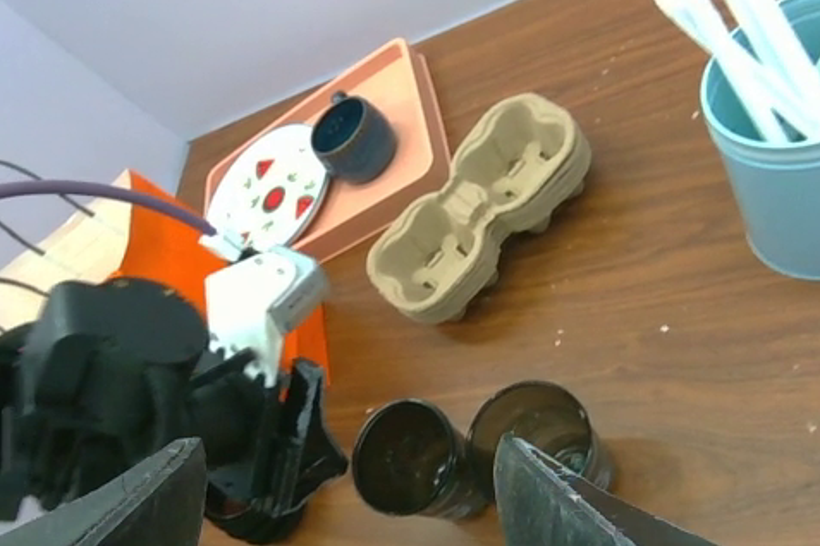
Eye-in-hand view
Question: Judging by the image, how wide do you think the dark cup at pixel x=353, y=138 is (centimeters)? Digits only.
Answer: 9.5

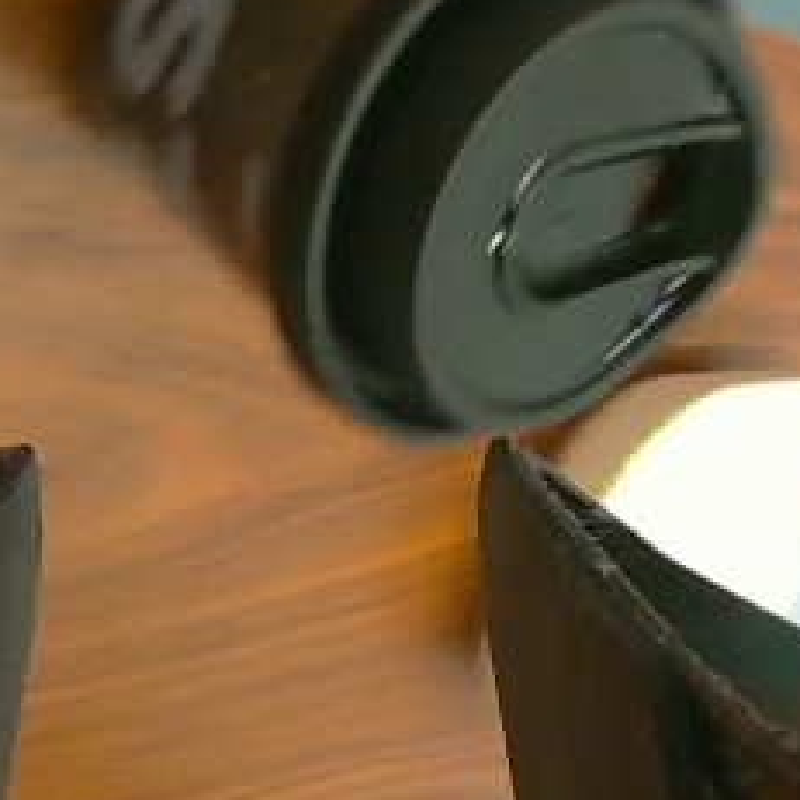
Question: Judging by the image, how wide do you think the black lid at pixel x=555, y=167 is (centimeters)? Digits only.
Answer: 7.4

